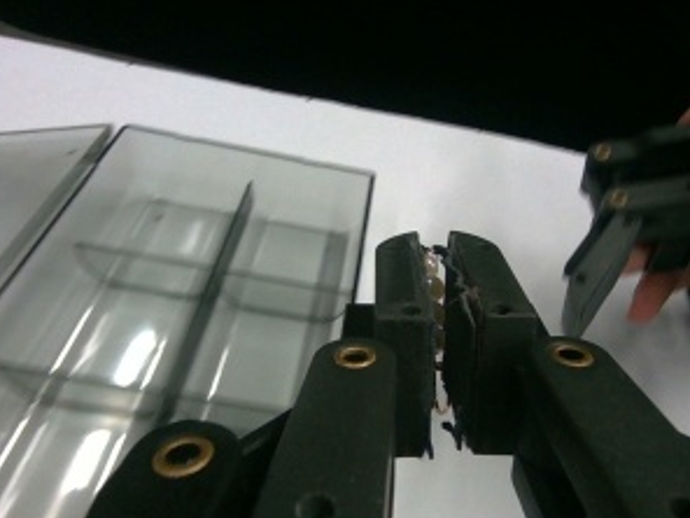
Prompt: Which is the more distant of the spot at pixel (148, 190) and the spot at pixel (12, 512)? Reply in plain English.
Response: Depth comparison of the spot at pixel (148, 190) and the spot at pixel (12, 512): the farther is the spot at pixel (148, 190).

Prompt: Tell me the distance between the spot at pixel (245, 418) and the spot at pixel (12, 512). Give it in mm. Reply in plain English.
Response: The distance from the spot at pixel (245, 418) to the spot at pixel (12, 512) is 79 millimetres.

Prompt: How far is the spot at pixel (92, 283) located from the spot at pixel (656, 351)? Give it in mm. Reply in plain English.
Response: The distance of the spot at pixel (92, 283) from the spot at pixel (656, 351) is about 282 millimetres.

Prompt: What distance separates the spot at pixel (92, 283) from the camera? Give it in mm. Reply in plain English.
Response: In this image, the depth of the spot at pixel (92, 283) is roughly 235 millimetres.

